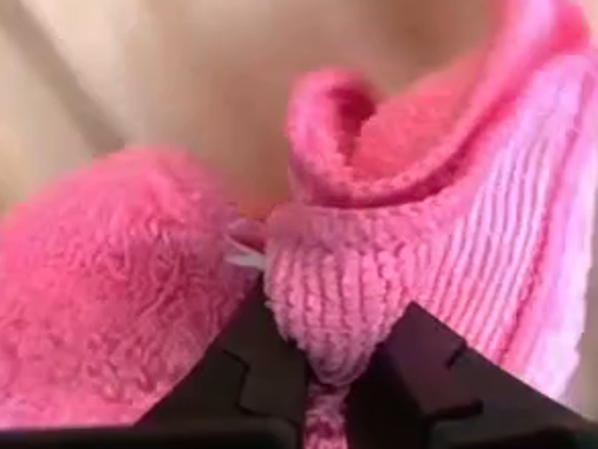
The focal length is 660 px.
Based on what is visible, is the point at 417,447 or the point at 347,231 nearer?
the point at 417,447

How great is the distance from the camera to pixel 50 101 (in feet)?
0.655

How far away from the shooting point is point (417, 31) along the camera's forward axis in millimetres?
170

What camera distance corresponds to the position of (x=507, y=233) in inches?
4.44

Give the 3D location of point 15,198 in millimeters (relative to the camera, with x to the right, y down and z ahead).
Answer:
(-97, -9, 223)

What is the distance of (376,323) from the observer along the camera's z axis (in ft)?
0.270

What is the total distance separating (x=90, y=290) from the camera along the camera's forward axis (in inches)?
4.96

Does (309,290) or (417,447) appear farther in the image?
(309,290)

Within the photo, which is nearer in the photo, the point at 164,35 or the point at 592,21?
the point at 592,21

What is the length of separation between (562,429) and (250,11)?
0.505 ft

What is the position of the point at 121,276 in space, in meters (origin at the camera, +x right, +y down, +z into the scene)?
(-0.034, 0.010, 0.126)

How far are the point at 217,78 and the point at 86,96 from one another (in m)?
0.043

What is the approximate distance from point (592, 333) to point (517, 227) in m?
0.117

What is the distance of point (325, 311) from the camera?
86 mm

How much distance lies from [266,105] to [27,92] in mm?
76

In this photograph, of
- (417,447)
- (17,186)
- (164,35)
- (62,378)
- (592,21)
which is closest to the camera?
(417,447)

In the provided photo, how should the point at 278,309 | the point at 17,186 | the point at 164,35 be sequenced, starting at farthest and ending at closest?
the point at 17,186
the point at 164,35
the point at 278,309

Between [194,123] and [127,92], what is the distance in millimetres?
22

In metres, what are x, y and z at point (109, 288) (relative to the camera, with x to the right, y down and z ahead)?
(-0.036, 0.012, 0.126)

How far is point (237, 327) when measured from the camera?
82 mm

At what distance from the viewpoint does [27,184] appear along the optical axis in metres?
0.218

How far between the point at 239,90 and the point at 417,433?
5.47 inches

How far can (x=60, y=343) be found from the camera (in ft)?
0.411
